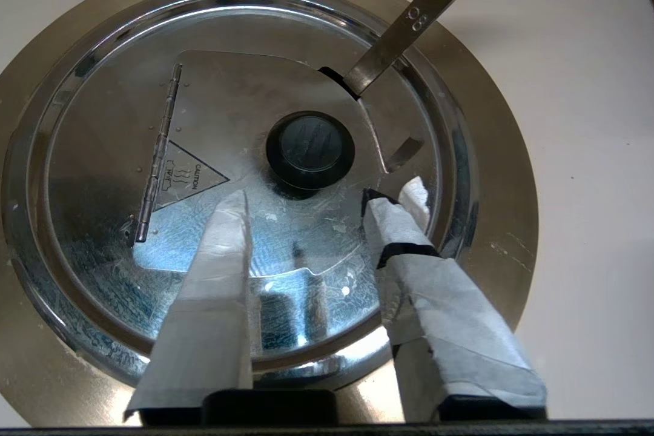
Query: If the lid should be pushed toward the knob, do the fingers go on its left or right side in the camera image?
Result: left
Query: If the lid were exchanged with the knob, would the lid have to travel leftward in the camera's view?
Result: no
